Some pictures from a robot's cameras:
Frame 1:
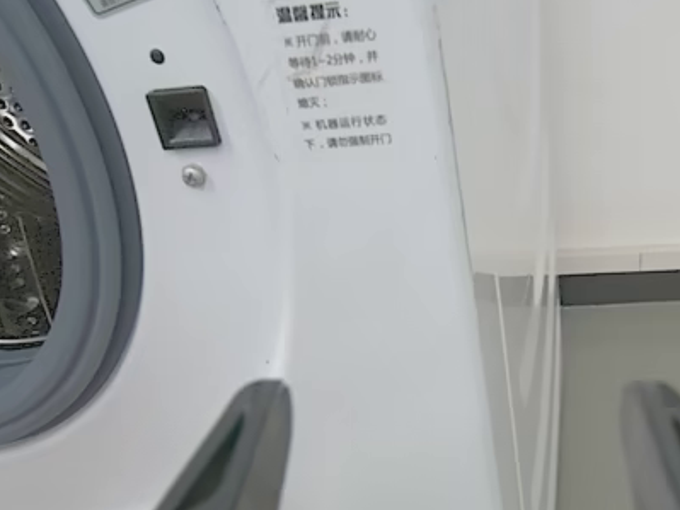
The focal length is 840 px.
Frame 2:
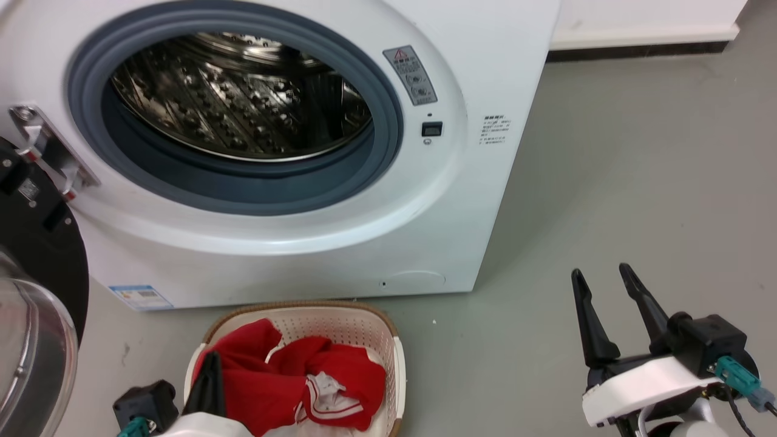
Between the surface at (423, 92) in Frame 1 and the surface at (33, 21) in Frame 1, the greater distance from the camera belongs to the surface at (33, 21) in Frame 1.
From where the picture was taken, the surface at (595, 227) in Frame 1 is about 94.6 centimeters away.
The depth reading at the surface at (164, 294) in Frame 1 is 37.1 centimeters.
